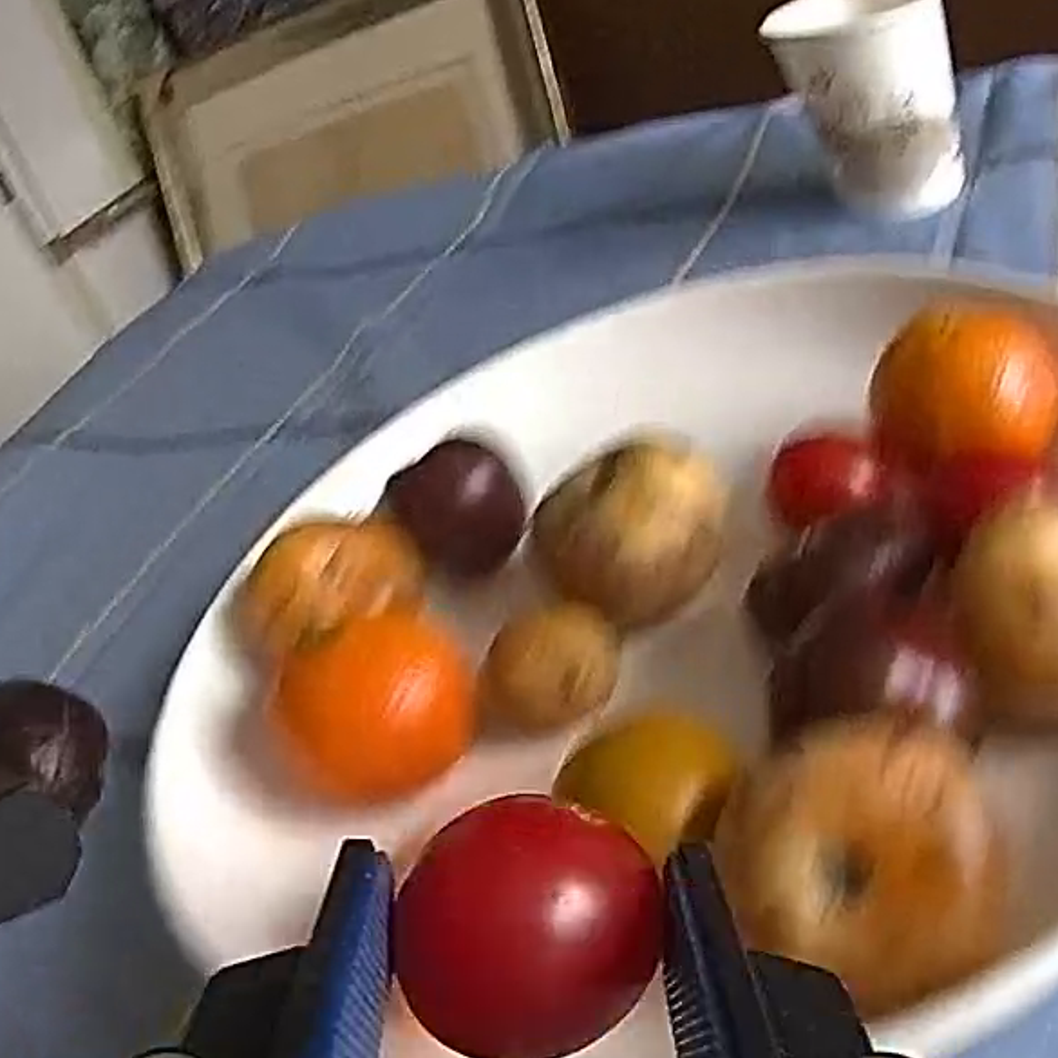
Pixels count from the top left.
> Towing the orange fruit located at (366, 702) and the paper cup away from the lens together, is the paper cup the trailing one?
no
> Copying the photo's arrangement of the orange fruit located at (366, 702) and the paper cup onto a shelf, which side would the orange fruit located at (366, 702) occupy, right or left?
left
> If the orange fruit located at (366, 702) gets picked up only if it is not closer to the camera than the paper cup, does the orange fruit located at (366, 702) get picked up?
no
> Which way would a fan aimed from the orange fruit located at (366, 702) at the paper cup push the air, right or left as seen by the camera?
right
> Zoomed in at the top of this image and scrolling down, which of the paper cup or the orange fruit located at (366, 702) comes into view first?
the paper cup
